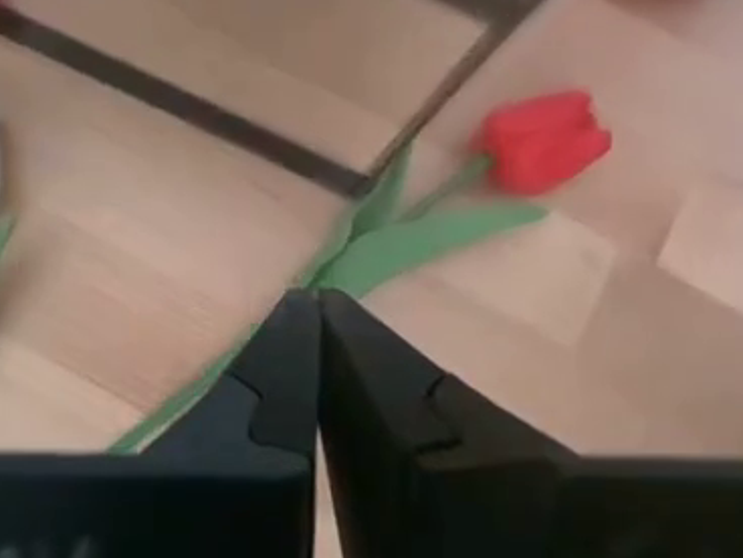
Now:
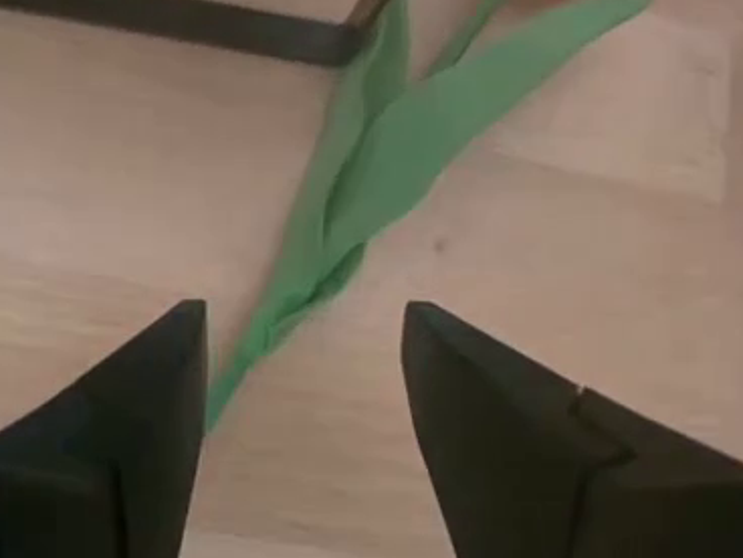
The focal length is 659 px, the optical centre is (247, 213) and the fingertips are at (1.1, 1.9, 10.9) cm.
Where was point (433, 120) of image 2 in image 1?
[393, 248]
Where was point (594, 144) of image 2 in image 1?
[502, 291]
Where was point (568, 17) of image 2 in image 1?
[494, 210]
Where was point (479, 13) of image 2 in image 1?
[440, 191]
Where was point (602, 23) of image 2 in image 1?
[514, 220]
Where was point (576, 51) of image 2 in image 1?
[494, 232]
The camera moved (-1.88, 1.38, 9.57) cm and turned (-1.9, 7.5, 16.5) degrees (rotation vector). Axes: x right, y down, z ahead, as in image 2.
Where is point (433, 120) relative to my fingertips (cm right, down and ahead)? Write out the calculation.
In image 1: (393, 248)
Lens distortion: small
Corrected for the turn = (393, 248) rotated by (1.9, -7.5, -16.5) degrees = (306, 196)
Parallax in x = 306 - 433 = -127 px
Pixels from centre = 306 - 247 = 59 px
Depth = (focal length * move right - pixels from centre * move ahead) / parallax = (659 * (-1.88) - 59 * 9.57) / (-127) = (-1238.92 - 564.63) / (-127) = -1803.55 / (-127) = 14.2 cm
Right of the camera = (x - centre x) * depth / focal length = (433 - 247) * 14.2 / 659 = 4.0 cm
Down from the camera = (y - centre y) * depth / focal length = (120 - 213) * 14.2 / 659 = -2.0 cm
Offset = (right, down, depth) - fingertips = (4.0, -2.0, 14.2) - (1.1, 1.9, 10.9) = (2.9, -3.9, 3.3) cm
Between the fingers? no
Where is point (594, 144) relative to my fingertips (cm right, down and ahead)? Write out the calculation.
In image 1: (502, 291)
Lens distortion: small
Corrected for the turn = (502, 291) rotated by (1.9, -7.5, -16.5) degrees = (416, 206)
Parallax in x = 416 - 594 = -178 px
Pixels from centre = 416 - 247 = 169 px
Depth = (focal length * move right - pixels from centre * move ahead) / parallax = (659 * (-1.88) - 169 * 9.57) / (-178) = (-1238.92 - 1617.33) / (-178) = -2856.25 / (-178) = 16.0 cm
Right of the camera = (x - centre x) * depth / focal length = (594 - 247) * 16.0 / 659 = 8.4 cm
Down from the camera = (y - centre y) * depth / focal length = (144 - 213) * 16.0 / 659 = -1.7 cm
Offset = (right, down, depth) - fingertips = (8.4, -1.7, 16.0) - (1.1, 1.9, 10.9) = (7.3, -3.6, 5.1) cm
Between the fingers? no
